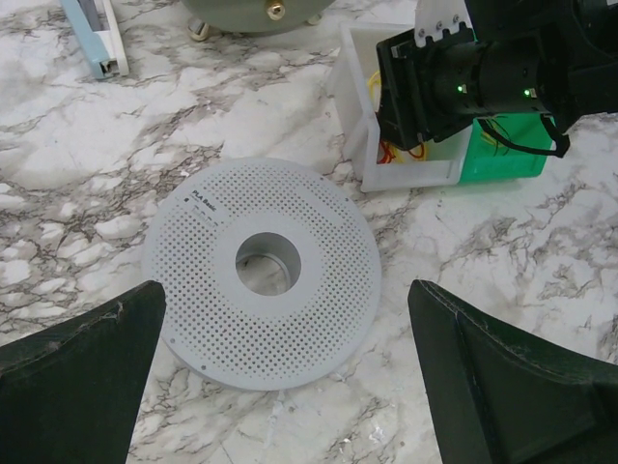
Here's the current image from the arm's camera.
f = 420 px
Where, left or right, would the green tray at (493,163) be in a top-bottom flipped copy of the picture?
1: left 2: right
2: right
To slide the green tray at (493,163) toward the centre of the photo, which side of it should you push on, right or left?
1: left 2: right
2: right
